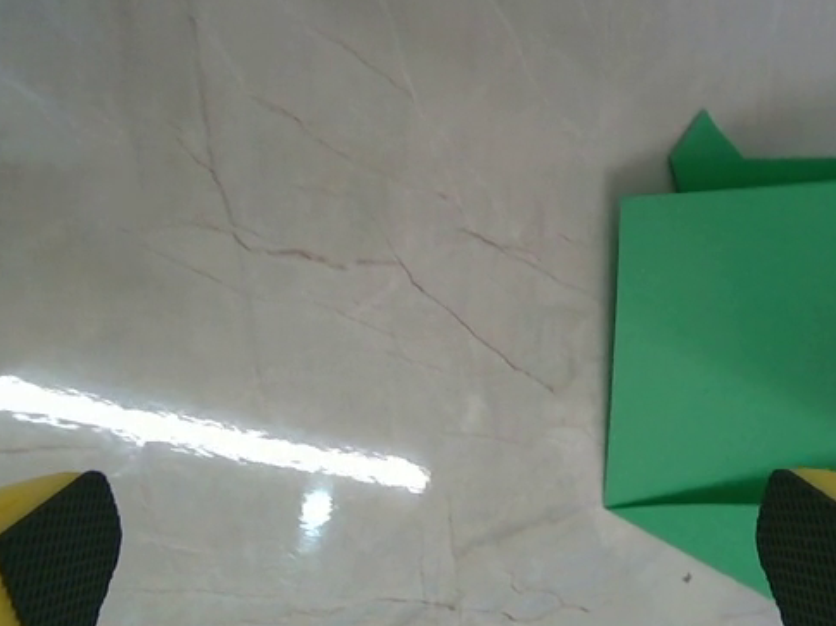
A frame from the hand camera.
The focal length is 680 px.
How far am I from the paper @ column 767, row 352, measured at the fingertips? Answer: 14.9 centimeters.
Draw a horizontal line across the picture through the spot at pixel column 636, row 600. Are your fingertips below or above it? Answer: Above.
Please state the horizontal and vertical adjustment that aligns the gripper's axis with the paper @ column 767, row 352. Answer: Right: 10.1 centimeters, then down: 4.4 centimeters.
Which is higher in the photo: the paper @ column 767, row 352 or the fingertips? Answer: The paper @ column 767, row 352.
